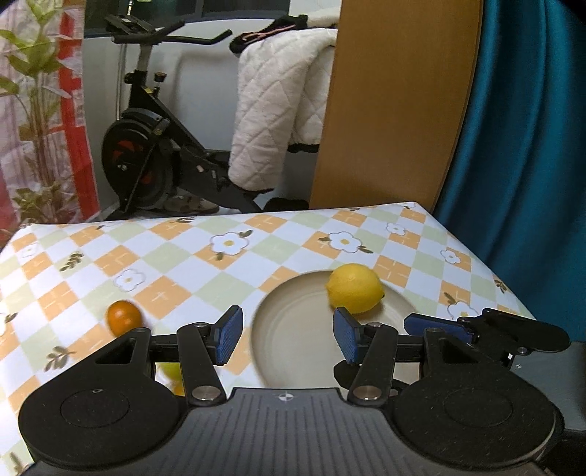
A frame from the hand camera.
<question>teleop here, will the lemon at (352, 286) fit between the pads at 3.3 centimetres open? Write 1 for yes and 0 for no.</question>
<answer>0</answer>
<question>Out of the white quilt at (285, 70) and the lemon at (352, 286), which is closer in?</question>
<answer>The lemon is closer to the camera.</answer>
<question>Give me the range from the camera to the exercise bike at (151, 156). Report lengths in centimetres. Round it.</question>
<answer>Somewhere near 103 centimetres.</answer>
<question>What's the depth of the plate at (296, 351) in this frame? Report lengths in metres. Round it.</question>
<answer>0.26 metres from the camera.</answer>
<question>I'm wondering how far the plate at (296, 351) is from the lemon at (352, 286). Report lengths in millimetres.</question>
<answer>My estimate is 89 millimetres.</answer>
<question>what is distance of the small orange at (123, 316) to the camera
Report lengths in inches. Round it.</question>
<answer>Looks like 9 inches.</answer>
